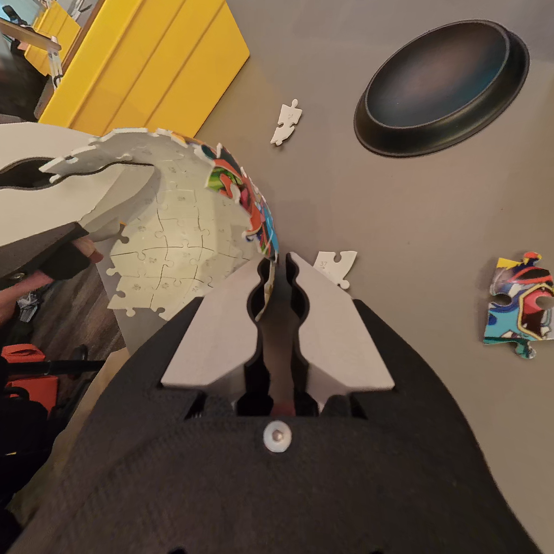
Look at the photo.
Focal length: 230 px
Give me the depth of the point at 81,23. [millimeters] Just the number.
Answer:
1136
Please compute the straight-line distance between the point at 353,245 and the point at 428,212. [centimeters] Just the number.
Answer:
4.4
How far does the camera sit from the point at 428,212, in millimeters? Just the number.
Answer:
132
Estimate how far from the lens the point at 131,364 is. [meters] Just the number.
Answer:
0.068
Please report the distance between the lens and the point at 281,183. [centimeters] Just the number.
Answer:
19.7
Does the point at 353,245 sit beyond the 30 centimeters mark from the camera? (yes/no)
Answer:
No.
